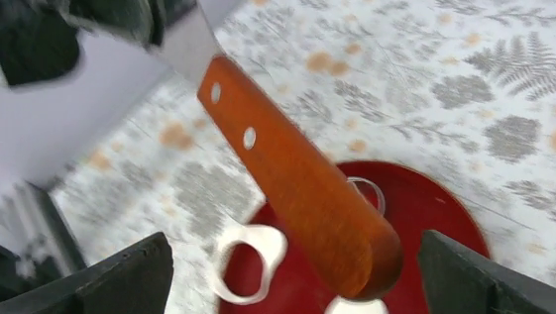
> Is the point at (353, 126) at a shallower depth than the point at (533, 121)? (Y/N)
N
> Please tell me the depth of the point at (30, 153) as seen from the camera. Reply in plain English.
Measured from the camera, the point at (30, 153) is 0.818 m away.
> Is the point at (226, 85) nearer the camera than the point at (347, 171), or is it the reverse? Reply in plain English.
Between the point at (226, 85) and the point at (347, 171), the one that comes first in depth is the point at (226, 85).
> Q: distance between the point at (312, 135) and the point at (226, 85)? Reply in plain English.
The point at (226, 85) lies at a distance from the point at (312, 135) of about 0.426 m.
